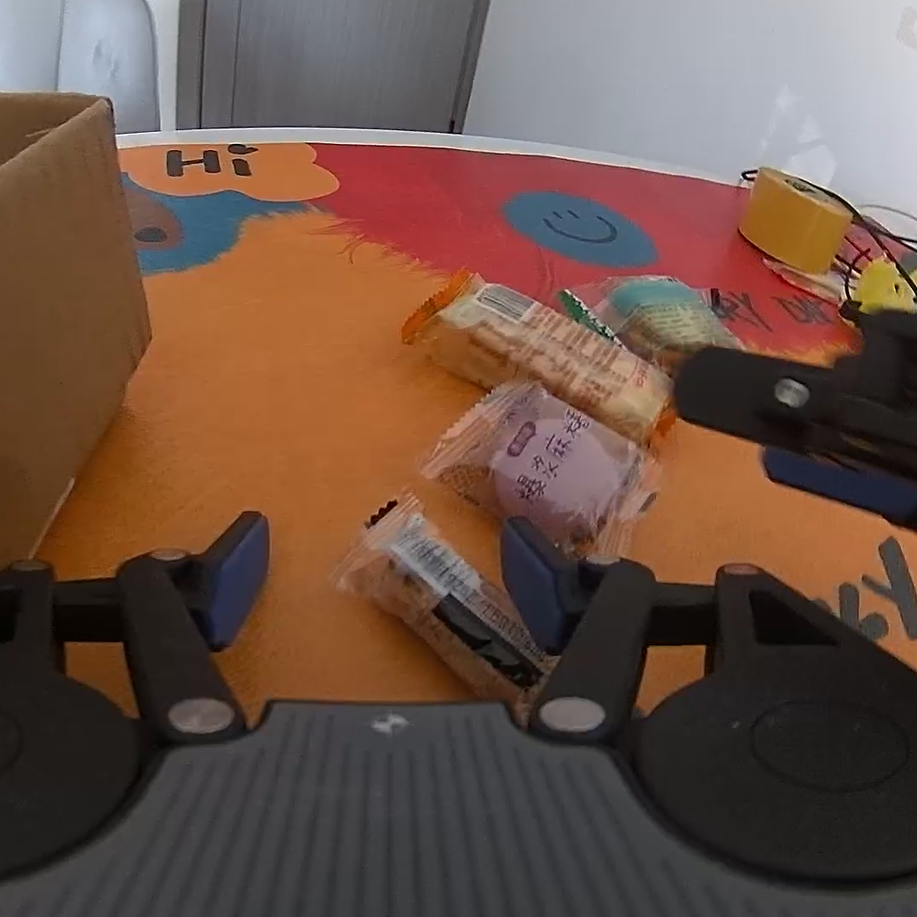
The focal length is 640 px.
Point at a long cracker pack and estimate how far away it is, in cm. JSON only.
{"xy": [533, 352], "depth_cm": 21.1}
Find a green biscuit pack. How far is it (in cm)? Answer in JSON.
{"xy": [652, 313], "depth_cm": 24.7}
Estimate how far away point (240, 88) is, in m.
1.653
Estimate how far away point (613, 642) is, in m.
0.074
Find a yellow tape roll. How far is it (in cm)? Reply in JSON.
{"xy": [793, 220], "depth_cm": 35.9}
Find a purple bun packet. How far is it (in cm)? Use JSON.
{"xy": [546, 467], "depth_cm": 17.4}
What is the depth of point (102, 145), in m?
0.131
